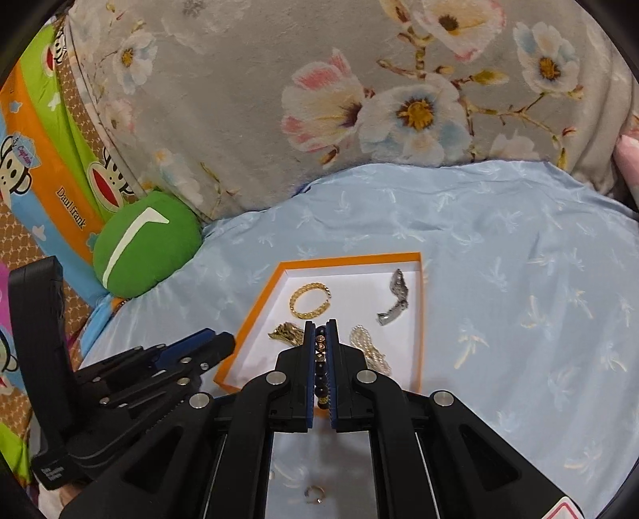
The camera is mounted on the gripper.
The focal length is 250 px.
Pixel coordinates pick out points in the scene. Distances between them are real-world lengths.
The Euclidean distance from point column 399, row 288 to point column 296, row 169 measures 363 mm.
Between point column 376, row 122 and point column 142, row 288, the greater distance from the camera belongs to point column 142, row 288.
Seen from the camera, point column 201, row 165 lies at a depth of 510 mm.
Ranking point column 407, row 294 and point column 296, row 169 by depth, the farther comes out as point column 296, row 169.
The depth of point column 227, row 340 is 167 mm.
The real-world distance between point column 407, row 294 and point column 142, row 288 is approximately 626 mm.
